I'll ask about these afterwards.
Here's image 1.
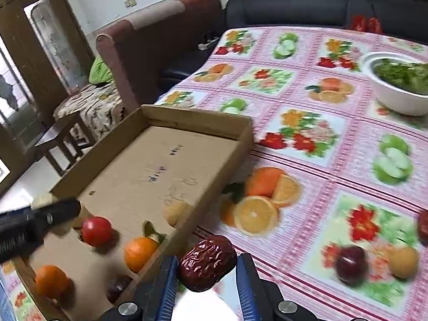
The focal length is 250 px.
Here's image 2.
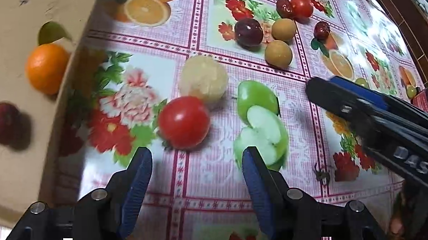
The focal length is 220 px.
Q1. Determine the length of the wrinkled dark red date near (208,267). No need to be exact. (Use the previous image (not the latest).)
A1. 0.03 m.

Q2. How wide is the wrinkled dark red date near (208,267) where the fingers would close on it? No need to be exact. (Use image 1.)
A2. 0.02 m.

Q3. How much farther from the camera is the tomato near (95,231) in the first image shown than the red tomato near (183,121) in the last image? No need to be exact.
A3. 0.11 m.

